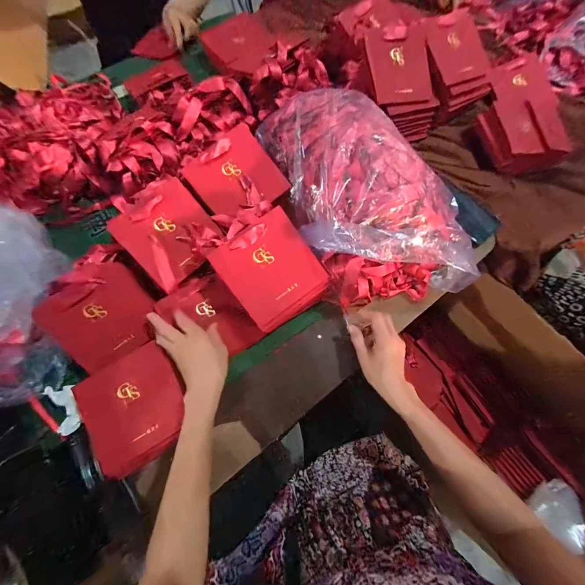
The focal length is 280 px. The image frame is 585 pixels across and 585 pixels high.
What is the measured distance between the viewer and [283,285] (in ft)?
1.48

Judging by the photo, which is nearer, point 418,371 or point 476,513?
point 476,513

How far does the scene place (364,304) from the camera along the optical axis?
504 millimetres

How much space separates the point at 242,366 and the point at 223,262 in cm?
19.1

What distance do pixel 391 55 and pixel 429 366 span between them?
0.74 meters

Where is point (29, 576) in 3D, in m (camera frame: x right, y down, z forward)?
(-0.389, 0.420, 0.418)

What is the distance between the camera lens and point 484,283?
2.132 ft

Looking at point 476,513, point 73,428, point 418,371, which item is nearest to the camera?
point 476,513

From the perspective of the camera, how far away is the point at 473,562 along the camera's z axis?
0.49 meters

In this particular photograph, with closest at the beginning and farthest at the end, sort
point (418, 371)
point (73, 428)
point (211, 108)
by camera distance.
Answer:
point (73, 428)
point (211, 108)
point (418, 371)

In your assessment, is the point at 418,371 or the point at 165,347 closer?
the point at 165,347

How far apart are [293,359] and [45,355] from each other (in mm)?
414

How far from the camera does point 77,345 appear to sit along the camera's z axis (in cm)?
44.4

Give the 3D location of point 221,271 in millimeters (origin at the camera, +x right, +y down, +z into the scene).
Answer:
(-111, -33, 439)

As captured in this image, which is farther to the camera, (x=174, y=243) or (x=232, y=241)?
(x=174, y=243)

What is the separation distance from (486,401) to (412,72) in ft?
2.56

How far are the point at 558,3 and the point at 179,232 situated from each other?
108.9 cm

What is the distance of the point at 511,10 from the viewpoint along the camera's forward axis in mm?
763

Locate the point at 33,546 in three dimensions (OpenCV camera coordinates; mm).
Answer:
(-404, 396, 440)

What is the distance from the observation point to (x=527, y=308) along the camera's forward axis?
603mm

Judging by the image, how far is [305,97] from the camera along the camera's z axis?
505 millimetres

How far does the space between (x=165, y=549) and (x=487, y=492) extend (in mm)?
382

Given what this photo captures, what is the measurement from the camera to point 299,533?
0.44m
